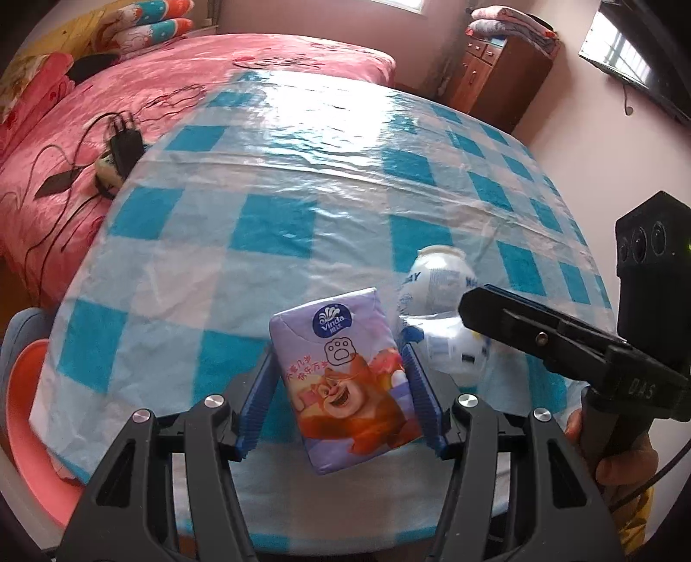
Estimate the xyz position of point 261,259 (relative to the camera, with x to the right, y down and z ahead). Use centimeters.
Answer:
(-5.1, -1.5, 16.4)

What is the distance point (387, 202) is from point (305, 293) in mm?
111

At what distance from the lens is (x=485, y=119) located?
3.845 ft

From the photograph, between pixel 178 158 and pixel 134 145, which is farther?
pixel 134 145

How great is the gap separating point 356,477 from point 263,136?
11.56 inches

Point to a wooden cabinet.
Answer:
(497, 69)

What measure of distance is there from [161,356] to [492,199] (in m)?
0.341

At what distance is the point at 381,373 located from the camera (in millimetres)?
98

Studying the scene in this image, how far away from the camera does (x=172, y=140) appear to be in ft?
0.694

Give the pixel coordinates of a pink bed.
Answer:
(108, 104)

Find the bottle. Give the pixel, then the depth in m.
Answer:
(436, 277), 0.144 m

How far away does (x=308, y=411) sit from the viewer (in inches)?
3.60

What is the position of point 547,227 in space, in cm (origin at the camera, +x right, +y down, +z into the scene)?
(27.7, -7.3, 27.1)

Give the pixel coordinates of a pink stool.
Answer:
(20, 418)

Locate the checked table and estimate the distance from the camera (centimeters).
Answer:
(277, 234), 17.6 centimeters

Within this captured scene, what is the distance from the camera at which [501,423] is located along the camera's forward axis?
6.4cm

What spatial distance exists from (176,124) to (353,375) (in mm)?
329

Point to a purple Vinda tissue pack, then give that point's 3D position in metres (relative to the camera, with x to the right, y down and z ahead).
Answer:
(346,385), at (0.002, 0.039, 0.096)

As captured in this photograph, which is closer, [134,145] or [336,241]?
[336,241]

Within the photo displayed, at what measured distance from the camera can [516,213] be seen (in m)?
0.262

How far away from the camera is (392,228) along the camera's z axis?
0.200m

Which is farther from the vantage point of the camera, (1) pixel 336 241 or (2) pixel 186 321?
(1) pixel 336 241

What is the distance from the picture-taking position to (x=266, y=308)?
148mm
